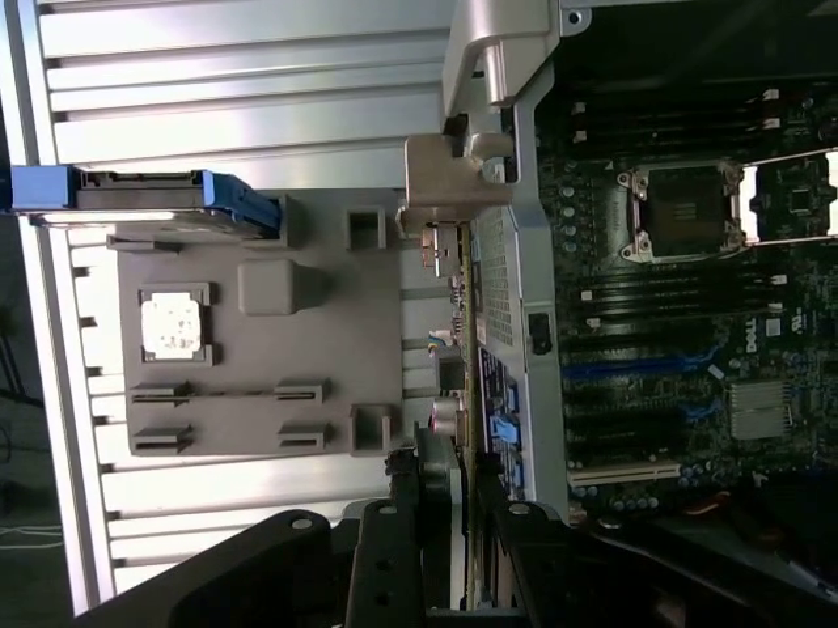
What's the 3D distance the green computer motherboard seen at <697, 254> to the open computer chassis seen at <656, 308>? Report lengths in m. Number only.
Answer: 0.051
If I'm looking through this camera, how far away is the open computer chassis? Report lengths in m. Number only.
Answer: 0.393
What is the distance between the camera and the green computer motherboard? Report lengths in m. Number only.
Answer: 0.391
